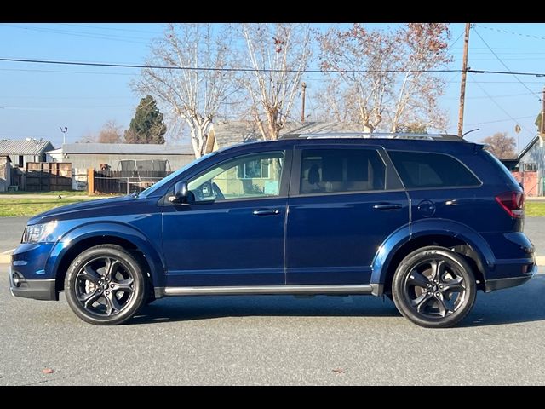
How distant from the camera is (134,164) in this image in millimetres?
48188

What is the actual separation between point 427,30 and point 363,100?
16.1 feet

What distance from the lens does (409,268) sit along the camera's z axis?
6102mm

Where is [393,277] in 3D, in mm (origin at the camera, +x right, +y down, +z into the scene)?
(1223, 734, 6160)

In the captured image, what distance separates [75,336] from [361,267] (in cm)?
284

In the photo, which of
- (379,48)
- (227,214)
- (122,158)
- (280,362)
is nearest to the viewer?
(280,362)

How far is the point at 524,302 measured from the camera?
7.29 metres

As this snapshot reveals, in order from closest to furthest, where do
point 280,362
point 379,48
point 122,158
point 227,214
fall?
point 280,362
point 227,214
point 379,48
point 122,158

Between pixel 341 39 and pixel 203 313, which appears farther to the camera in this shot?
pixel 341 39

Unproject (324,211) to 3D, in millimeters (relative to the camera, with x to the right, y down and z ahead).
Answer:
(511, 72, 6062)

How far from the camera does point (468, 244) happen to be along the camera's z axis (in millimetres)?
6090

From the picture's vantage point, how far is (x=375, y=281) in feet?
20.0

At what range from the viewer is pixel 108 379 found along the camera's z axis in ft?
15.1

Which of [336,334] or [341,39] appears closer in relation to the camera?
[336,334]

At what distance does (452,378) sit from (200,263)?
2624 mm

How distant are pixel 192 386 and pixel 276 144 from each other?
280 cm

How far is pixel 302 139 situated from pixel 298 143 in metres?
0.09

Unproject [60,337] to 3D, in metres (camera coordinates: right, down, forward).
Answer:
(-1.99, 1.25, 5.75)

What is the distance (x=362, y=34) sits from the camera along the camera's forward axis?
32.9 m

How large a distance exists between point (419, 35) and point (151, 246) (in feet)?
94.4

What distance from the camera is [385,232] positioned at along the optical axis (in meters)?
6.07

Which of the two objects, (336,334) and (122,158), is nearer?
(336,334)

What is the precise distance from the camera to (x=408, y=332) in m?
5.95
